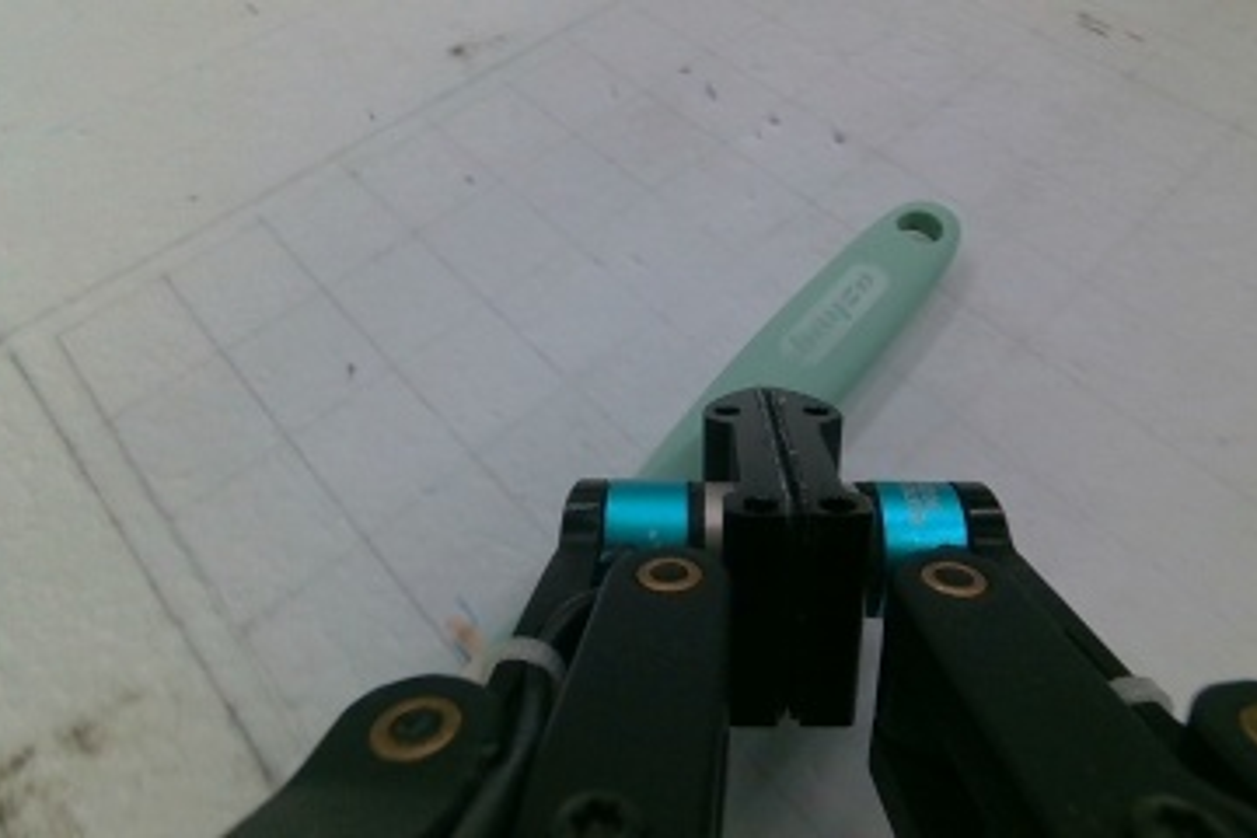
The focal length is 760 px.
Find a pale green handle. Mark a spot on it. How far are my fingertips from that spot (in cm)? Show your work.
Where the fingertips would meet: at (756, 469), depth ~ 11.4 cm
Pale green handle: at (811, 354), depth ~ 10.7 cm
Ahead = object depth - fingertip depth = 10.7 - 11.4 = -0.7 cm
Right of the fingertips ~ 0.7 cm
Down from the fingertips ~ -1.7 cm
Straight-line distance = sqrt(ahead**2 + right**2 + down**2) = sqrt((-0.7)**2 + 0.7**2 + (-1.7)**2) = 2.0 cm
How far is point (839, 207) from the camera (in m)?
0.145
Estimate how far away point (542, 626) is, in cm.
7.1
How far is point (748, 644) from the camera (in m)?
0.077
